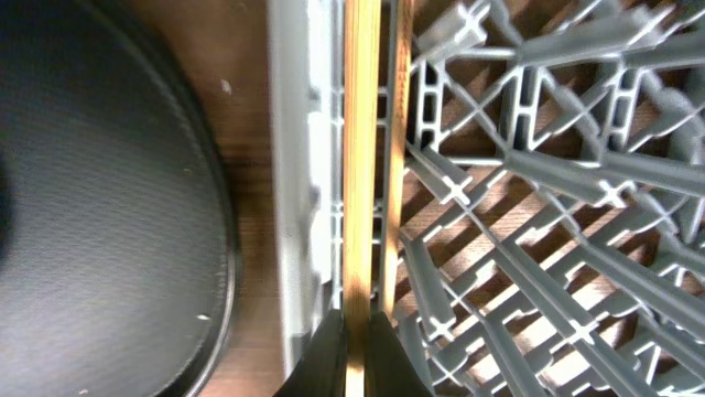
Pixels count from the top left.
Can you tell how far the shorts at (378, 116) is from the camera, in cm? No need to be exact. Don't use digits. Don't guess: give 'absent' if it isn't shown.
absent
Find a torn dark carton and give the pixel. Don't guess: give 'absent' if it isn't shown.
absent
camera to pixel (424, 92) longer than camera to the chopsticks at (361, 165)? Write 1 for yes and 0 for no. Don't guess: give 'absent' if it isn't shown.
1
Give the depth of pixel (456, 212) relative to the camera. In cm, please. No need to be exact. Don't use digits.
twenty centimetres
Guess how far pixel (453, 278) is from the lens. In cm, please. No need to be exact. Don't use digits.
twenty-three centimetres
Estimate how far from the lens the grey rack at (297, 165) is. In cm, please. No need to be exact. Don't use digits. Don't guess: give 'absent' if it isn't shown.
eleven centimetres
